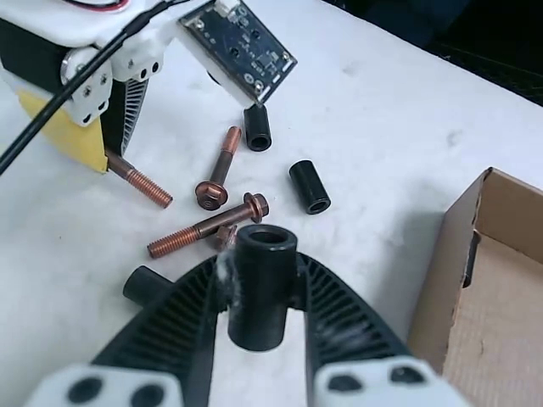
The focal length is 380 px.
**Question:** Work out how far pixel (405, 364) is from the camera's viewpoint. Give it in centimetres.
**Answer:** 8.1 centimetres

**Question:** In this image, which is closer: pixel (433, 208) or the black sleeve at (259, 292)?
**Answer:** the black sleeve at (259, 292)

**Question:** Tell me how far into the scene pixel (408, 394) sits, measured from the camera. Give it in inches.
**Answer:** 2.9 inches

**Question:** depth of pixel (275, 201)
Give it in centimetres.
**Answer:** 26.6 centimetres

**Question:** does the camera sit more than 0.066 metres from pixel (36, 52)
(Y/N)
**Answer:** Y

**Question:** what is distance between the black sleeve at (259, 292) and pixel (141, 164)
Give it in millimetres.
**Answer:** 176 millimetres

